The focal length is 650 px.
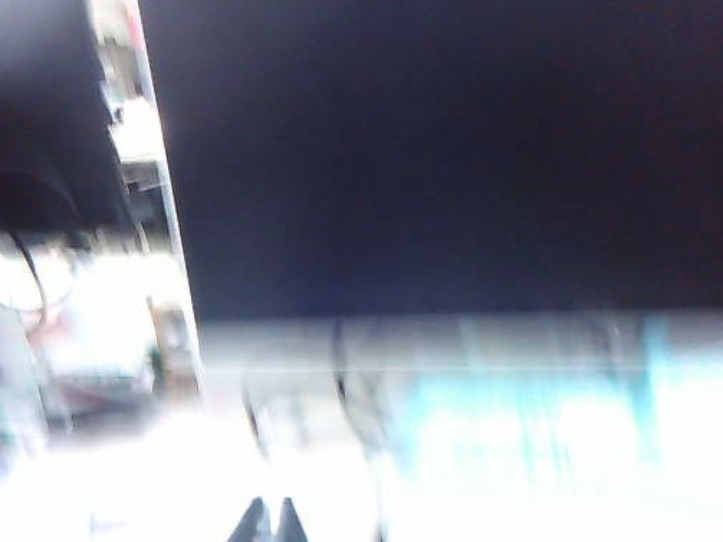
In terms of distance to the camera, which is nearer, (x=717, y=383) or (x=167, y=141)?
(x=167, y=141)

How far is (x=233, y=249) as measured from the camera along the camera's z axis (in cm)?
42.4

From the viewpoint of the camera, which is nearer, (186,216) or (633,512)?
(633,512)

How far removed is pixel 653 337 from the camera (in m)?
0.418

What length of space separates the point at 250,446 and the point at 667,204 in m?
0.441

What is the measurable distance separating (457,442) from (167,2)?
1.091 ft

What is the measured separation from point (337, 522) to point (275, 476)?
0.295 ft

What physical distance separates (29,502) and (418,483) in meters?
0.399

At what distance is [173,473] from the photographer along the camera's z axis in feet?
2.021

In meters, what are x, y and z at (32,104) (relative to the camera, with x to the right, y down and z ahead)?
(-0.380, -0.193, 0.742)

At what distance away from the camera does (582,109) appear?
1.223ft

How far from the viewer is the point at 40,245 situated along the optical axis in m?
0.798

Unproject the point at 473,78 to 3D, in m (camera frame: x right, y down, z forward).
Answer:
(0.064, -0.110, 0.374)

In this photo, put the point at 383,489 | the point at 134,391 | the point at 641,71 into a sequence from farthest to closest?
the point at 134,391, the point at 383,489, the point at 641,71

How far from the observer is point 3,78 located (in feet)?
2.418

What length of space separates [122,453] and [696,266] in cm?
54.5

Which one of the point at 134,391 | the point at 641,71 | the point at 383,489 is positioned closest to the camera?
the point at 641,71

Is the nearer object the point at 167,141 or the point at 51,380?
the point at 167,141

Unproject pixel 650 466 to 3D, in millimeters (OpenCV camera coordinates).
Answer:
(170, 115, 398)

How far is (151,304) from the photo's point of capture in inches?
30.64

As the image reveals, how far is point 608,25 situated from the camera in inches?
14.10

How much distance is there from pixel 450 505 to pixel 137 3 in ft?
1.159

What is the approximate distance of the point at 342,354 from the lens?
17.36 inches
